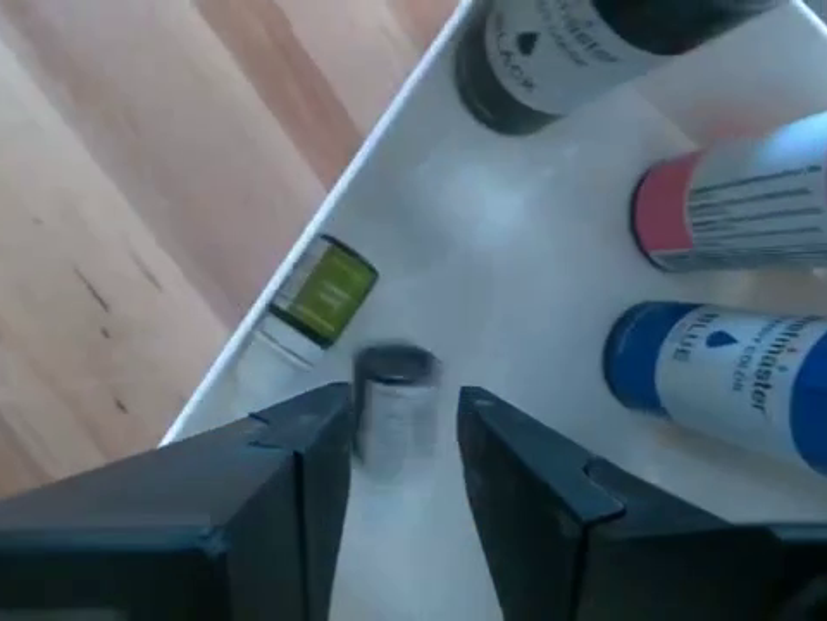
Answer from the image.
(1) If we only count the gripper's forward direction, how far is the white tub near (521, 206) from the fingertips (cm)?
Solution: About 6.5 centimeters.
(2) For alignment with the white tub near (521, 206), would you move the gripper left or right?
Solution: Right.
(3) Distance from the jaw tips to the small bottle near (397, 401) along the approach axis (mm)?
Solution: About 28 millimeters.
